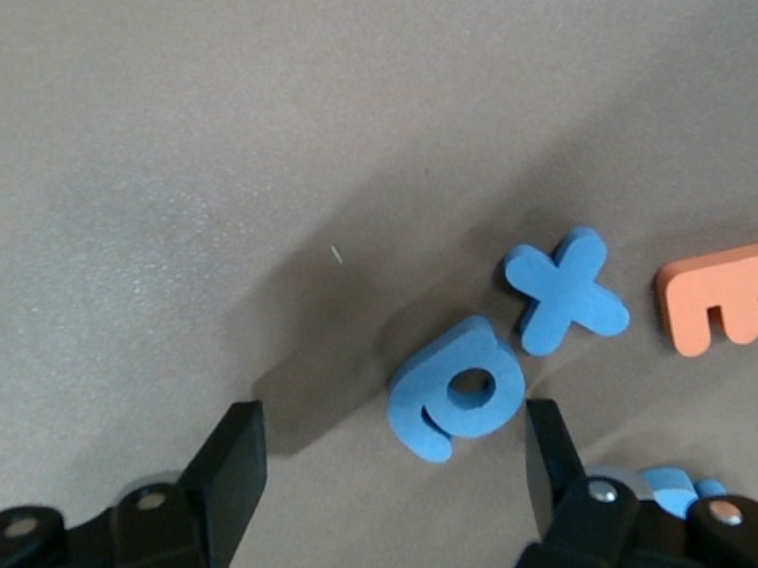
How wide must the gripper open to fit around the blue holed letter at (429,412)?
Somewhere near 3.3 centimeters.

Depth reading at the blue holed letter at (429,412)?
I'd estimate 14.4 centimeters.

